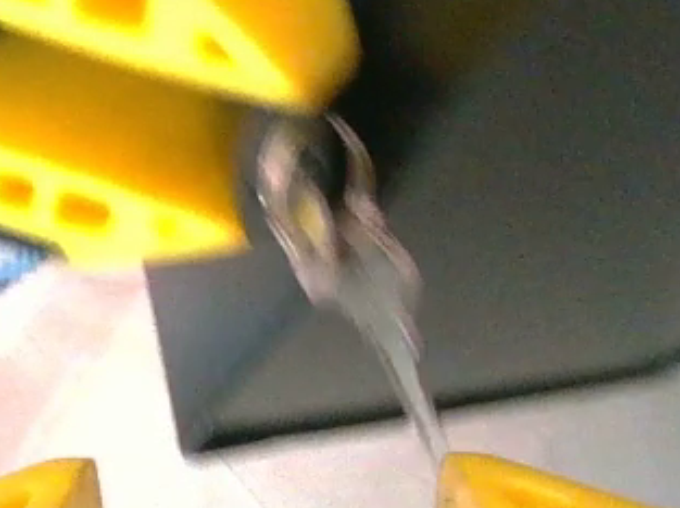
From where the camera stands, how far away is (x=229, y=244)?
13.1 cm

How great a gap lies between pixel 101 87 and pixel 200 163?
0.068 feet

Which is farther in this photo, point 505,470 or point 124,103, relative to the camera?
point 124,103

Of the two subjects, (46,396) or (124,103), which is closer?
(124,103)

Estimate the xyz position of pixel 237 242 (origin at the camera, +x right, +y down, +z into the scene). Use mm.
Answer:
(-16, -2, 130)

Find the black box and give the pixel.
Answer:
(655,46)

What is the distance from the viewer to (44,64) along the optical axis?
0.430ft

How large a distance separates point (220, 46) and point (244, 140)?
17 millimetres

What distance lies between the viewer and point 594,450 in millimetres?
295

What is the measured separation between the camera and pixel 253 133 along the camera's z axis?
115 millimetres

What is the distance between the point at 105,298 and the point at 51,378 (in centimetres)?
5.9

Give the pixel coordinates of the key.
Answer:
(389, 328)

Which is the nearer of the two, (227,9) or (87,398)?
(227,9)

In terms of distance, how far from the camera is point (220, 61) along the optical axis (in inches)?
4.04

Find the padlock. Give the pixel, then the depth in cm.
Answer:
[305, 187], 11.8 cm

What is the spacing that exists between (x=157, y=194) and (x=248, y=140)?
0.019 meters

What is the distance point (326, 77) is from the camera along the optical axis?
109mm

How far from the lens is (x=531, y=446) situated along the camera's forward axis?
0.307 meters

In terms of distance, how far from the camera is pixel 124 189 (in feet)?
0.411

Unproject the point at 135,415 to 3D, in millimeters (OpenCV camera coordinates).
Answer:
(-99, 78, 412)
